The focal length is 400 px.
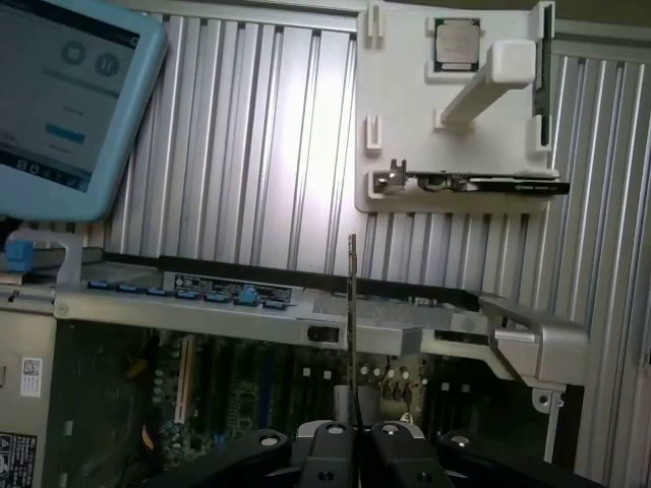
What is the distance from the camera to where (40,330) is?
25.7cm

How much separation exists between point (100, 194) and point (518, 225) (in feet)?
1.40

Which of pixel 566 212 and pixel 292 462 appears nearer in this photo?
pixel 292 462

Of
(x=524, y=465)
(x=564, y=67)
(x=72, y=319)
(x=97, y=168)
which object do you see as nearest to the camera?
(x=524, y=465)

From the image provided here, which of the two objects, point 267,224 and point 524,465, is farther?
point 267,224

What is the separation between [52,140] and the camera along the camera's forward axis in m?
0.39

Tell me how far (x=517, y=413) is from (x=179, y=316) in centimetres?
26.9

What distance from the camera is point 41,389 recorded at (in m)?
0.26

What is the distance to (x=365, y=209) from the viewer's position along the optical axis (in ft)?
1.38

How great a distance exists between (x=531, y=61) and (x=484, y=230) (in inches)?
7.54

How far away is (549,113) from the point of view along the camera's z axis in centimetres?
38.1

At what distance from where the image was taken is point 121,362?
1.160 feet

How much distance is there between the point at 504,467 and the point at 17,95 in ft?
1.63

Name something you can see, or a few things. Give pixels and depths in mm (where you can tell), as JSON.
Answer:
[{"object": "ram", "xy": [351, 305]}, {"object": "card", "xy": [478, 184], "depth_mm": 340}, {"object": "blue-framed tablet", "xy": [60, 102], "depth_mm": 390}, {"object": "white parts holder", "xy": [407, 122], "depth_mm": 409}, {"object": "processor chip", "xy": [456, 46], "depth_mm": 395}]

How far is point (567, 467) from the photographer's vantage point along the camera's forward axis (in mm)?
252

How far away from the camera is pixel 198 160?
0.42 meters

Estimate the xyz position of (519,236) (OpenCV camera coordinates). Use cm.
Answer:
(20.6, -1.3, 42.2)

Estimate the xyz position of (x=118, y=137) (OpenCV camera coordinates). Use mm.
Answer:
(-202, -109, 389)
